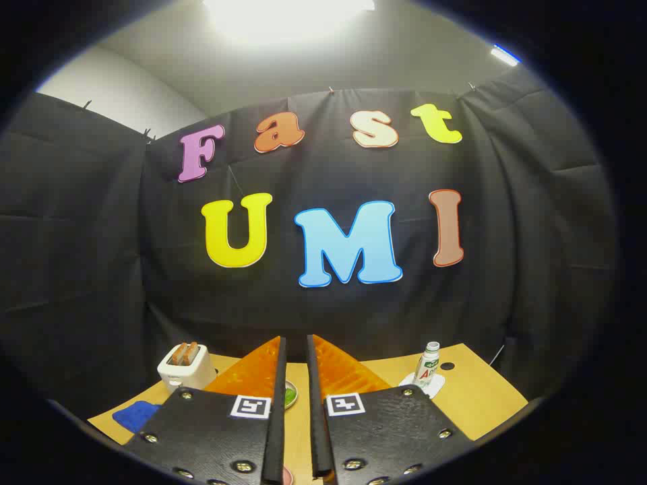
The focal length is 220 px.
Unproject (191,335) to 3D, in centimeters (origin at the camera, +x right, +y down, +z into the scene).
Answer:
(-56.8, 46.6, 75.9)

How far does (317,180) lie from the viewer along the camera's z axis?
746 millimetres

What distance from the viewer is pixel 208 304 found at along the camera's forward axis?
75.5 centimetres

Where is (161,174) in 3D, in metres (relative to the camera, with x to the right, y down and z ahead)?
(-0.736, -0.381, 0.779)

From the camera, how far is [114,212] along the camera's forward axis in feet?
2.064

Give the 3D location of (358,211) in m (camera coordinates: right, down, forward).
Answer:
(0.118, -0.118, 0.734)

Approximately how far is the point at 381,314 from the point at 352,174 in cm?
57.1

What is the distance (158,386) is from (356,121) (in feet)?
4.326

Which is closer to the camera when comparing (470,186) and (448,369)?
(448,369)

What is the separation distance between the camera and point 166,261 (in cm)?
76.9

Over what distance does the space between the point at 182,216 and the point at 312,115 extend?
0.712 meters

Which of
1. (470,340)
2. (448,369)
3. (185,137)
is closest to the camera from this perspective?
(448,369)

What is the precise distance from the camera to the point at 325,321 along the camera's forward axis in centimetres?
73.3

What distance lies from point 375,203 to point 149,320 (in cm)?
115.3

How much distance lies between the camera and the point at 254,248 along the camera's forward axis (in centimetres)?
75.0

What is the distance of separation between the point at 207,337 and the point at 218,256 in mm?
411

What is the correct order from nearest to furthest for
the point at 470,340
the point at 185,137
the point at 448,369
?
the point at 448,369
the point at 470,340
the point at 185,137

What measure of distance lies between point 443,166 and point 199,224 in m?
0.981

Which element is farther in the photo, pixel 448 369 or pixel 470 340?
pixel 470 340

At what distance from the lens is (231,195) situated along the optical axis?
0.763 metres

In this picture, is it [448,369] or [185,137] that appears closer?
[448,369]

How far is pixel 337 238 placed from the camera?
0.734m

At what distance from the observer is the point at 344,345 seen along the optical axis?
2.402 feet
